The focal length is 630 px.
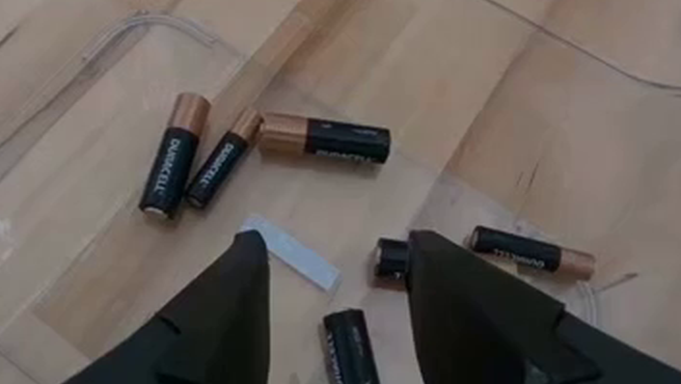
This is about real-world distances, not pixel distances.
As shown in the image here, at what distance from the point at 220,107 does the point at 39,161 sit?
0.246ft

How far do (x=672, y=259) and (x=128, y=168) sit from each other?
21.5cm

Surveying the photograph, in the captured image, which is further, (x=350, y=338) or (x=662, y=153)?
(x=662, y=153)

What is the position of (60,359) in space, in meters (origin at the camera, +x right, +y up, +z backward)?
(-0.096, -0.058, -0.209)

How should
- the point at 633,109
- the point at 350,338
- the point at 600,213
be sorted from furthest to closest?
1. the point at 633,109
2. the point at 600,213
3. the point at 350,338

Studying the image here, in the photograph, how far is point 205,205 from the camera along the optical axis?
0.229m

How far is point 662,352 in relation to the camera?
24.5cm

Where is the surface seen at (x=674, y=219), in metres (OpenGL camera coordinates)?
(0.132, -0.010, -0.266)

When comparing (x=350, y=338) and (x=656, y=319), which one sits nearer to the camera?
(x=350, y=338)

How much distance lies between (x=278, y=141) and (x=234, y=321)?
16.9 cm

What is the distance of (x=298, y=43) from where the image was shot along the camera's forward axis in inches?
10.65

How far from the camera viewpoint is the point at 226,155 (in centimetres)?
23.3

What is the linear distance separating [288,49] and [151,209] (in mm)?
95

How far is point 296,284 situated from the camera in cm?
23.1

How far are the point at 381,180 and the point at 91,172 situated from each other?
0.114 meters

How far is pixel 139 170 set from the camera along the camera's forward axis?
0.780ft

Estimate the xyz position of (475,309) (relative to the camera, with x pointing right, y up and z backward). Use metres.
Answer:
(0.016, -0.014, -0.078)

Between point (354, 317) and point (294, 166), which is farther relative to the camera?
point (294, 166)

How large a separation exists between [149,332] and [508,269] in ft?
0.635

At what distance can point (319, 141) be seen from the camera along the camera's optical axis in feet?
0.782

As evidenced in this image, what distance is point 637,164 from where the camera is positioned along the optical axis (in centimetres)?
27.3

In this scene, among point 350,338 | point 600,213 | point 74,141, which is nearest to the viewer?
point 350,338

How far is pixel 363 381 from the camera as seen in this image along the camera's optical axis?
212 millimetres
